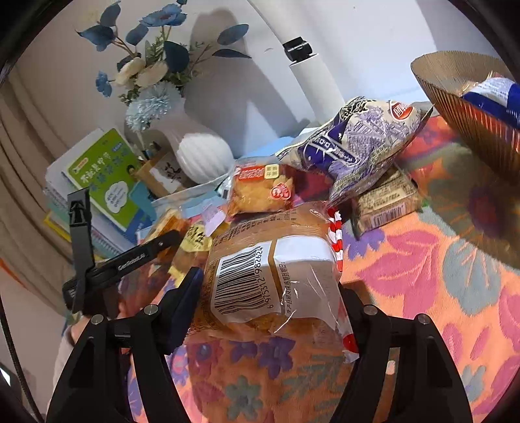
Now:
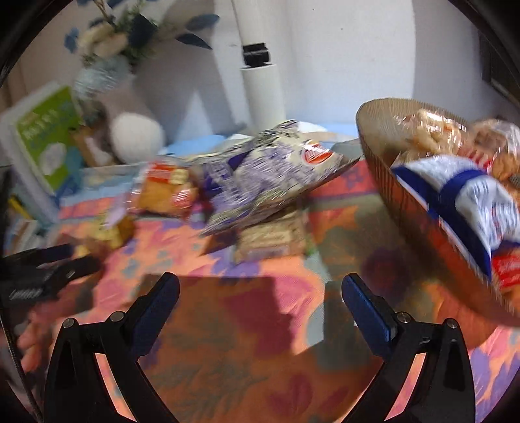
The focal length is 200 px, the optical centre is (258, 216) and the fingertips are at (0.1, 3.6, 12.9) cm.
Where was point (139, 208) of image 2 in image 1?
[236, 213]
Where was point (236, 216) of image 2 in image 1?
[357, 178]
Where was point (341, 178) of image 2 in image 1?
[419, 136]
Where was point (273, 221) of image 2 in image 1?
[381, 185]
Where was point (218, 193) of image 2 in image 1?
[332, 162]
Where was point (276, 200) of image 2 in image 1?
[386, 156]
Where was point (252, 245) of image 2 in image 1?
[373, 210]
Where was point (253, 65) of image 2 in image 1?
[300, 59]
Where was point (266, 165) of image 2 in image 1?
[367, 127]
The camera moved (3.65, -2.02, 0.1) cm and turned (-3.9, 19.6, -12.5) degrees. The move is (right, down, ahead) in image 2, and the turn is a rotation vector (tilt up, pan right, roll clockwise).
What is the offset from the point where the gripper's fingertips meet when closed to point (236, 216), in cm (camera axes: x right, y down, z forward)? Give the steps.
In image 1: (357, 178)
Lens distortion: too large to triangulate
Depth by eye: about 11.8 cm
Right of the camera = (x - centre x) * depth / focal length = (236 - 258) * 11.8 / 200 = -1.3 cm
Down from the camera = (y - centre y) * depth / focal length = (216 - 216) * 11.8 / 200 = 0.0 cm
From the fingertips = (right, down, depth) - fingertips = (-1.3, 0.0, 11.8) - (0.1, 3.6, 12.9) = (-1.4, -3.6, -1.1) cm
Between the fingers? no
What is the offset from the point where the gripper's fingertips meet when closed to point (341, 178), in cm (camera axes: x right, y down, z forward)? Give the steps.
In image 1: (419, 136)
Lens distortion: too large to triangulate
Depth by eye: about 17.0 cm
Right of the camera: about 7.6 cm
Down from the camera: about -3.5 cm
From the fingertips = (right, down, depth) - fingertips = (7.6, -3.5, 17.0) - (0.1, 3.6, 12.9) = (7.5, -7.1, 4.1) cm
Between the fingers? no
